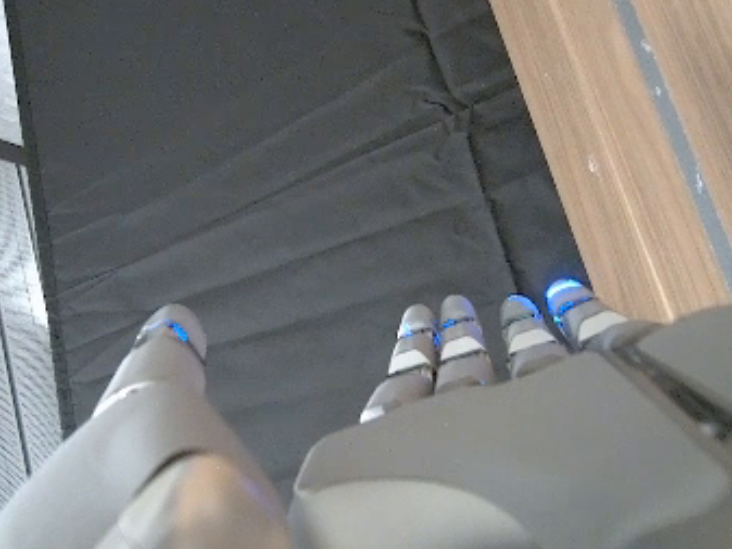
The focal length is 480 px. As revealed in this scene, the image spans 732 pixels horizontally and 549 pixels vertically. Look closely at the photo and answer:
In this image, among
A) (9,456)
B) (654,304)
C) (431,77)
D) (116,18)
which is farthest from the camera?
(9,456)

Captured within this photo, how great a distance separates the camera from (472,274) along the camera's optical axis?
0.641 metres

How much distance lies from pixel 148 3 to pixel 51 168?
0.339 m

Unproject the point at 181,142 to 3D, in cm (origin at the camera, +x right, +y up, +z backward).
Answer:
(-31.4, 20.6, -78.6)

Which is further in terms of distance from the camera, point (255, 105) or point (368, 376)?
point (255, 105)

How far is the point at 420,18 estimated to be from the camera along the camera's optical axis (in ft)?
2.195

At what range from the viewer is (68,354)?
0.811 meters

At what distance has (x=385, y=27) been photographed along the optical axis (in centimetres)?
68.5

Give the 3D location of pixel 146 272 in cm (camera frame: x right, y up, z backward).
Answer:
(-37.4, 0.4, -78.7)

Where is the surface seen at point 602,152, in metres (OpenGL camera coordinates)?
(0.179, 0.086, -0.382)

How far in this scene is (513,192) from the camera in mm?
628

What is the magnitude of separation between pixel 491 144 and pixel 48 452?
1.651 metres

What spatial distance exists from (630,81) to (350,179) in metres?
0.430

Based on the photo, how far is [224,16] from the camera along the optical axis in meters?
0.777

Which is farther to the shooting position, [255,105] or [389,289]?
[255,105]

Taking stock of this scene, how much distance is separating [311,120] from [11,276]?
1457mm

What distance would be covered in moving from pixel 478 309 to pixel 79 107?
79.7 cm

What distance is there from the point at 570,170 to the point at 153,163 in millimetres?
655

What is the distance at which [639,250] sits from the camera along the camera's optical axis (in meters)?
0.375

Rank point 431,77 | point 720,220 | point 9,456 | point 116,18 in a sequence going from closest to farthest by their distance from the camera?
point 720,220, point 431,77, point 116,18, point 9,456

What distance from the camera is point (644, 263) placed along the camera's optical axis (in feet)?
1.233

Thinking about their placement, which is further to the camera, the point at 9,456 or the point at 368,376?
the point at 9,456

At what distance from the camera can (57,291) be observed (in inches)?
32.72
